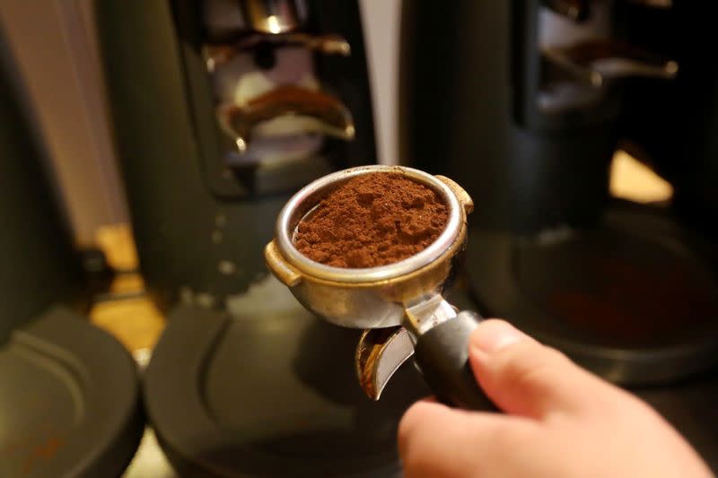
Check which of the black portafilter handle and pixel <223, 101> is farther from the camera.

My answer is pixel <223, 101>.

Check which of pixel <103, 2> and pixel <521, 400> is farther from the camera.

My answer is pixel <103, 2>.

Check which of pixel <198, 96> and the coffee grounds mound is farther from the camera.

My answer is pixel <198, 96>.

